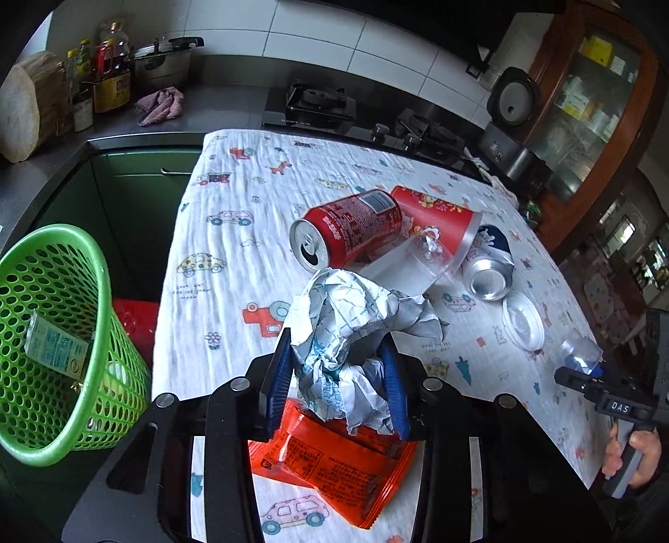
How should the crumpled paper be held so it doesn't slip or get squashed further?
Gently but securely, from both sides
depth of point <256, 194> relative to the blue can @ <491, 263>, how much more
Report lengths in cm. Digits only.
4.2
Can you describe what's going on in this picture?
A gripper holds a crumpled piece of paper over a cloth-covered table scattered with cans, a cup and wrappers in a kitchen, with a green basket to the left.
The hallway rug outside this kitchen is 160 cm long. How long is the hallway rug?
160 cm
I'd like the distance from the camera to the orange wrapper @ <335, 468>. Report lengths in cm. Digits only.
11.9
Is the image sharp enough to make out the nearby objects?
Yes, they're reasonably clear
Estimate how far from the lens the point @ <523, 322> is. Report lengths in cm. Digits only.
29.8
